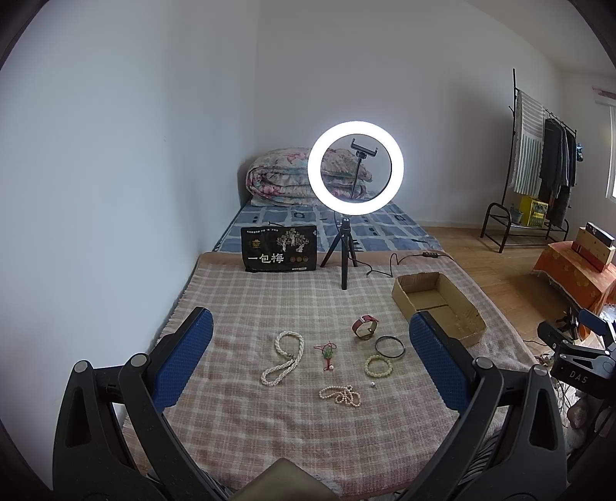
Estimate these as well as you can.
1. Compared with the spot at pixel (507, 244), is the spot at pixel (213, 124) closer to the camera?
yes
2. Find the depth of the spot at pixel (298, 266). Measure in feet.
2.5 feet
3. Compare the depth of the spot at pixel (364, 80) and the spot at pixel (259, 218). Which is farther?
the spot at pixel (364, 80)
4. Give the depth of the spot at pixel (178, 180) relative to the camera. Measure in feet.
2.0 feet
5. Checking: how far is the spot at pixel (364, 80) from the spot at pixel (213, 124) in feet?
4.3 feet
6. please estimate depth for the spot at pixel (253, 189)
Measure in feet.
4.4 feet
